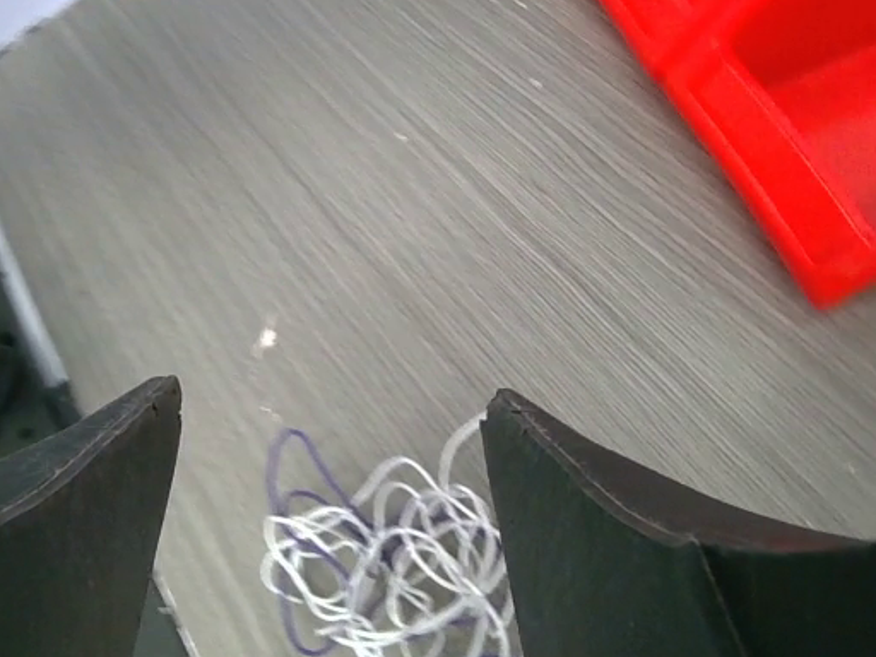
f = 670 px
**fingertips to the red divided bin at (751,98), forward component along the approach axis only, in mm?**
Roughly 147 mm ahead of the tips.

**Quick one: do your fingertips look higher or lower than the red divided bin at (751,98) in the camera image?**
In the camera image, the fingertips appear lower than the red divided bin at (751,98).

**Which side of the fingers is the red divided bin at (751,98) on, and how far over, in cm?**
I'd say 16.0 cm to the right.

